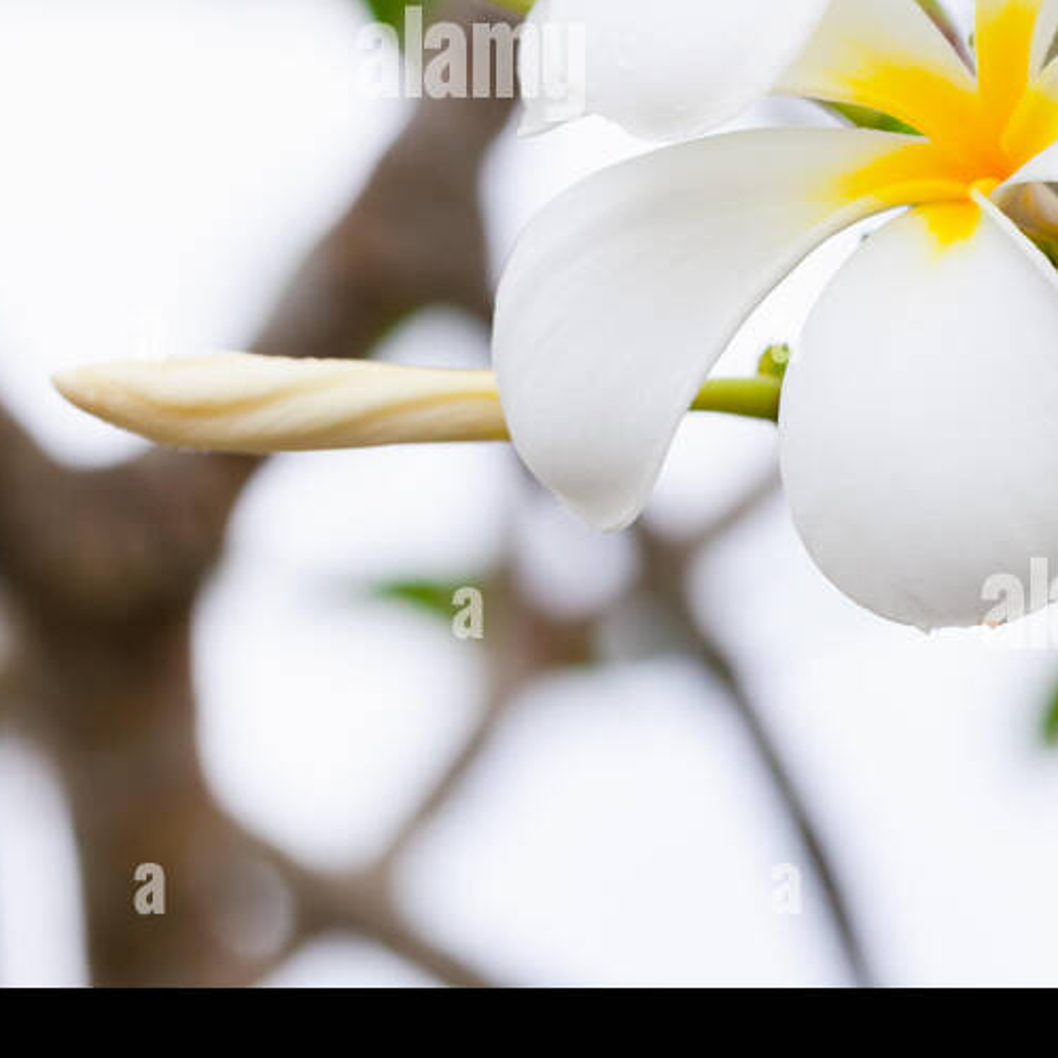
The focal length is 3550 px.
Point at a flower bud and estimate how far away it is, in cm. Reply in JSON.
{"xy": [289, 403], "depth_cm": 26.2}
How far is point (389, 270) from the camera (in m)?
0.50
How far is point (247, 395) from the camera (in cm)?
26.3
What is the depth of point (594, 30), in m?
0.24
